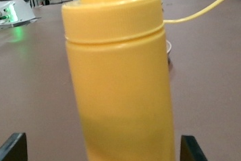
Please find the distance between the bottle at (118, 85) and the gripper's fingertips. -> 5 cm.
